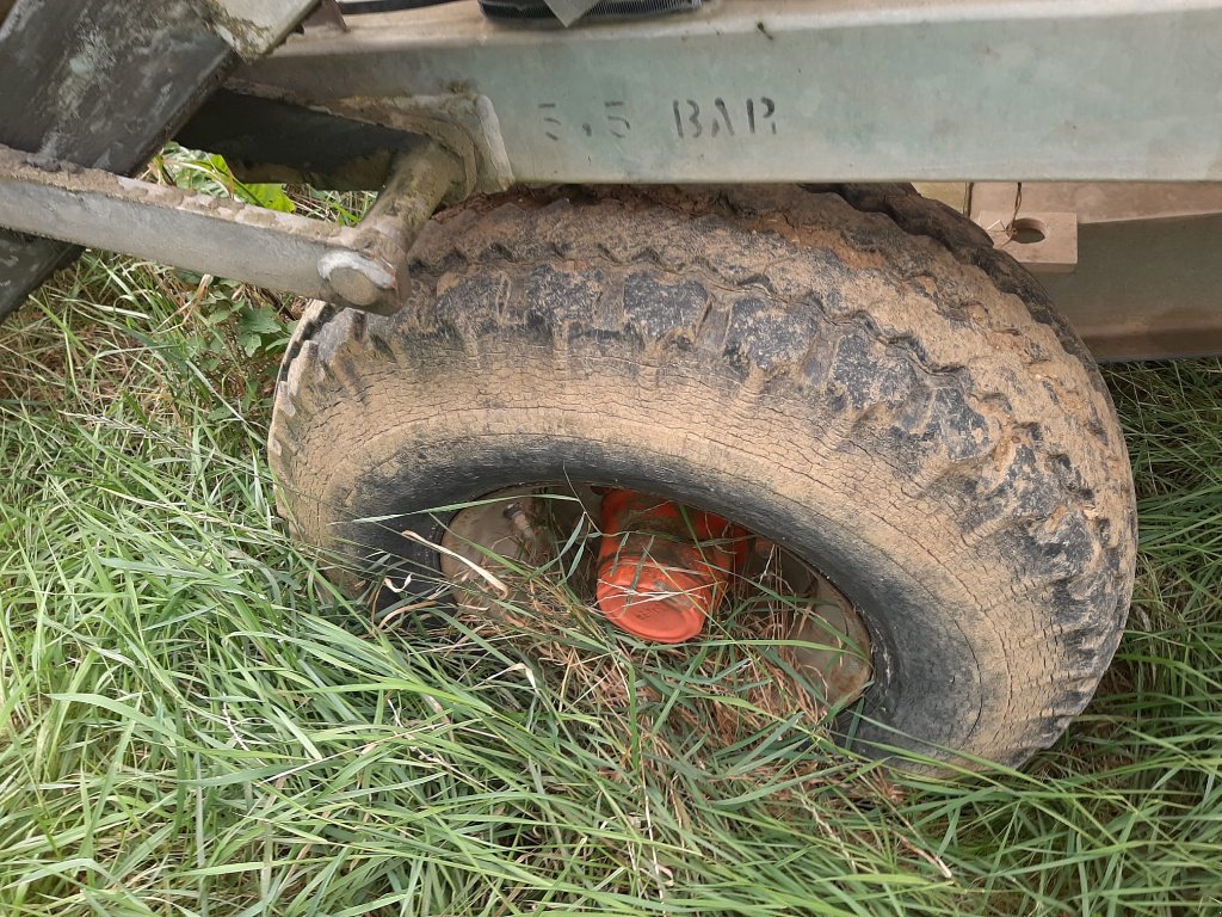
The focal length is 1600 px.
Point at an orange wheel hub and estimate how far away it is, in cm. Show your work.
Location: (664, 565)
Endpoints: (612, 491), (703, 626)
Span in the image = √((703 - 612)² + (626 - 491)²) = 163 px
Actual span ≈ 15.3 cm
Depth = focal length · actual span / span in the image = 1600 · 15.3 / 163 = 150.2 cm
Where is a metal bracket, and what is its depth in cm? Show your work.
Location: (1035, 239)
Endpoints: (974, 217), (1077, 252)
Span in the image = √((1077 - 974)² + (252 - 217)²) = 109 px
Actual span ≈ 10.4 cm
Depth = focal length · actual span / span in the image = 1600 · 10.4 / 109 = 152.7 cm
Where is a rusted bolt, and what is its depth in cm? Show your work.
Location: (356, 276)
Endpoints: (318, 263), (393, 289)
Span in the image = √((393 - 318)² + (289 - 263)²) = 79 px
Actual span ≈ 5.5 cm
Depth = focal length · actual span / span in the image = 1600 · 5.5 / 79 = 111.4 cm
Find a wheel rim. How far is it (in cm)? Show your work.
Location: (574, 519)
Endpoints: (446, 527), (868, 641)
Span in the image = √((868 - 446)² + (641 - 527)²) = 437 px
Actual span ≈ 41.5 cm
Depth = focal length · actual span / span in the image = 1600 · 41.5 / 437 = 151.9 cm
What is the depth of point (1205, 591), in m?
1.594
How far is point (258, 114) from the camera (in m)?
1.187
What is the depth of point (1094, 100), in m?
1.001
